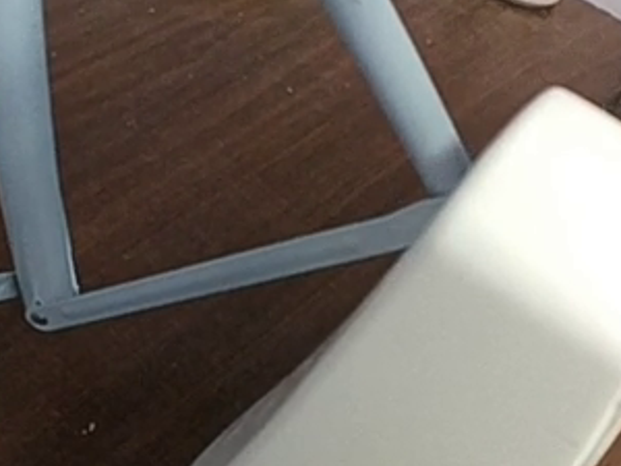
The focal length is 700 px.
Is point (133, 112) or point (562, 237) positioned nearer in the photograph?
point (562, 237)

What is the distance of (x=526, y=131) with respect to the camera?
0.07m

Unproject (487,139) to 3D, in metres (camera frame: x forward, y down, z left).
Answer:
(0.413, -0.057, -0.107)

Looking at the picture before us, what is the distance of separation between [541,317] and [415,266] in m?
0.01

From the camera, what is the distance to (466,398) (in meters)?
0.07

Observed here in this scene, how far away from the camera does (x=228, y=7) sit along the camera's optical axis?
469 millimetres

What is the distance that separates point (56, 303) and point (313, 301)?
0.395 ft

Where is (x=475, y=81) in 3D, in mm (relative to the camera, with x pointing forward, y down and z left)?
(456, -103, -111)

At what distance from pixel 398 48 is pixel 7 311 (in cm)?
20.7

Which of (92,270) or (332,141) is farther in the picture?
(332,141)

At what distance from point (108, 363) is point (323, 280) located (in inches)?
4.08

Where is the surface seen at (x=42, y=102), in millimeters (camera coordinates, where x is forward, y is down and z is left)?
(172, -35, 70)

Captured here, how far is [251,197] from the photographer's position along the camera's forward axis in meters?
0.34

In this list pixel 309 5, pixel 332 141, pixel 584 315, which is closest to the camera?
pixel 584 315

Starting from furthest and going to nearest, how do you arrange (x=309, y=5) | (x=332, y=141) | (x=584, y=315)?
1. (x=309, y=5)
2. (x=332, y=141)
3. (x=584, y=315)

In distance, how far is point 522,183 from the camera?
0.07 metres

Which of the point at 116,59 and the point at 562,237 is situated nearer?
the point at 562,237

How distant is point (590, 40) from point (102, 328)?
0.47 meters

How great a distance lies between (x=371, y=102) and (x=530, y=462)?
36.4 centimetres

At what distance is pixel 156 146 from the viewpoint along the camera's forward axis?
0.36 meters

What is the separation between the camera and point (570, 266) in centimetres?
6.3

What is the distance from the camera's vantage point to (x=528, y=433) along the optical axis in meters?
0.07

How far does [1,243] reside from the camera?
298 mm
